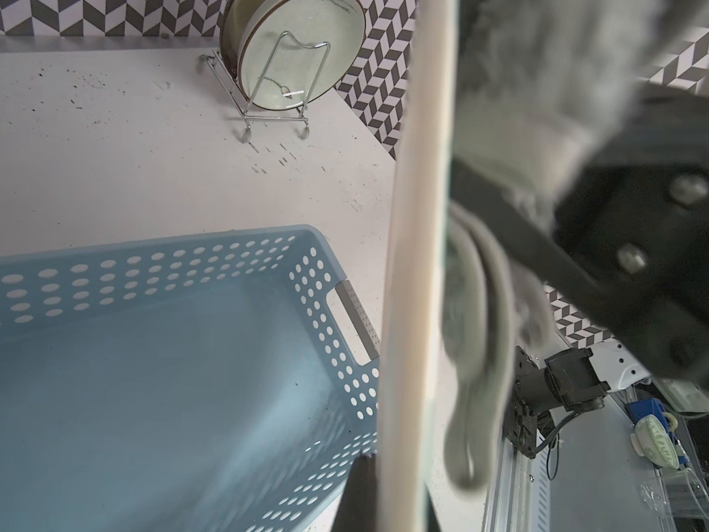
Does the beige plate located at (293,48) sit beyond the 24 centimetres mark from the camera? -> Yes
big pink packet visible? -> No
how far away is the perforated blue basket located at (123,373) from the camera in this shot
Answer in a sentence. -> The perforated blue basket located at (123,373) sits about 25.8 centimetres away.
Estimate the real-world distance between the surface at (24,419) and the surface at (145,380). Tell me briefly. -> Approximately 7.0 centimetres.
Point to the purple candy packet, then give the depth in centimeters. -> I can't answer that: there isn't a purple candy packet in the photo.
